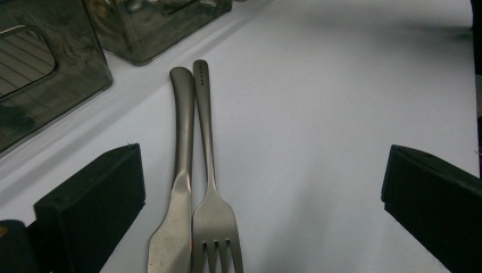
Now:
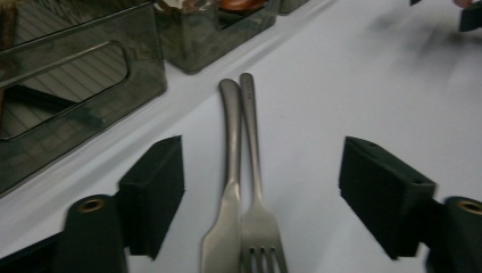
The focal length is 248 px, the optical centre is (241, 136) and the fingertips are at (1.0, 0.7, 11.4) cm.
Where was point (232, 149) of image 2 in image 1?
[184, 138]
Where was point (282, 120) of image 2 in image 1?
[239, 104]
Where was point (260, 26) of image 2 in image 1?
[215, 11]
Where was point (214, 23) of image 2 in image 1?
[159, 8]
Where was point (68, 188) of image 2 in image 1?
out of view
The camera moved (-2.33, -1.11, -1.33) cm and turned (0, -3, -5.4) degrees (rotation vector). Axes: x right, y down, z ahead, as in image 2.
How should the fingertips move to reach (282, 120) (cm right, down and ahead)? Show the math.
In image 1: (239, 104)
Lens distortion: small
Without the rotation = (239, 104) rotated by (0, 3, 5.4) degrees = (255, 105)
Disparity in x = 255 - 282 = -27 px
Pixels from centre = 255 - 241 = 14 px
Depth = (focal length · move right - pixels from centre · move ahead) / disparity = (248 · (-2.33) - 14 · (-1.33)) / (-27) = (-577.84 - (-18.62)) / (-27) = -559.22 / (-27) = 20.7 cm
Right of the camera = (x - centre x) · depth / focal length = (282 - 241) · 20.7 / 248 = 3.4 cm
Down from the camera = (y - centre y) · depth / focal length = (120 - 136) · 20.7 / 248 = -1.3 cm
From the fingertips = (right, down, depth) - fingertips = (3.4, -1.3, 20.7) - (1.0, 0.7, 11.4) = (2.4, -2.0, 9.3) cm
Between the fingers? no
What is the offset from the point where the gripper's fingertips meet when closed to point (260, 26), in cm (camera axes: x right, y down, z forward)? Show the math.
In image 1: (215, 11)
Lens distortion: small
Without the rotation = (215, 11) rotated by (0, 3, 5.4) degrees = (240, 10)
Disparity in x = 240 - 260 = -20 px
Pixels from centre = 240 - 241 = -1 px
Depth = (focal length · move right - pixels from centre · move ahead) / disparity = (248 · (-2.33) - (-1) · (-1.33)) / (-20) = (-577.84 - 1.33) / (-20) = -579.17 / (-20) = 29.0 cm
Right of the camera = (x - centre x) · depth / focal length = (260 - 241) · 29.0 / 248 = 2.2 cm
Down from the camera = (y - centre y) · depth / focal length = (26 - 136) · 29.0 / 248 = -12.9 cm
From the fingertips = (right, down, depth) - fingertips = (2.2, -12.9, 29.0) - (1.0, 0.7, 11.4) = (1.2, -13.6, 17.6) cm
Between the fingers? no
